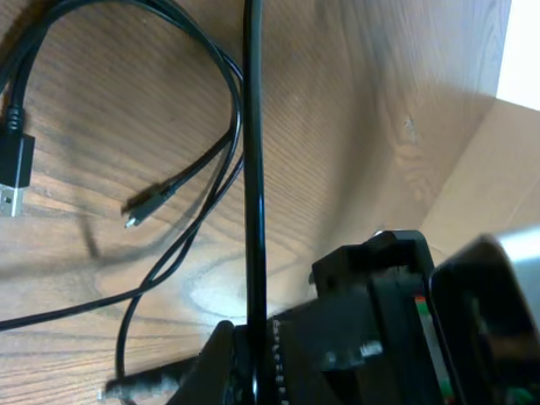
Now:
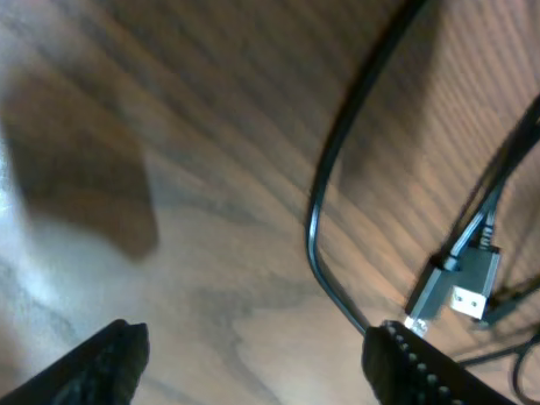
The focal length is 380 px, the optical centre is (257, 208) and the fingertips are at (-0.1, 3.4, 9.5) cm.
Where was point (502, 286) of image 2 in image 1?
[154, 183]
